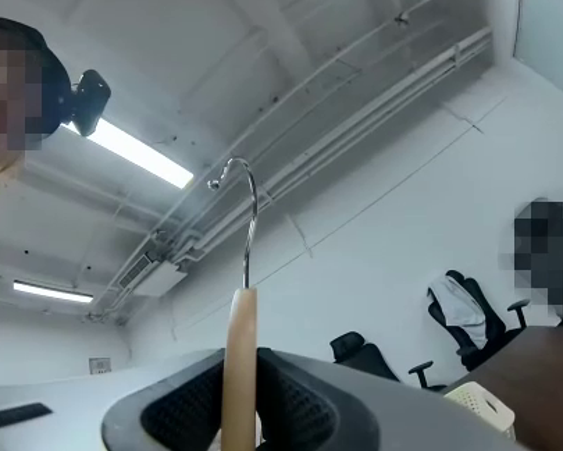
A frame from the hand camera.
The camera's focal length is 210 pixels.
far object pixel [262, 279] vs pixel [198, 202]:
Pixel [198, 202]
pixel [79, 205] distance from lens:
1.8 m
distance camera to pixel [344, 187]:
2.5 m
pixel [123, 233] depth value:
2.6 m
sensor-to-pixel [177, 251] distance:
2.7 m
depth of pixel [174, 217]:
2.9 m
pixel [174, 217] → pixel [344, 187] length:
2.4 m
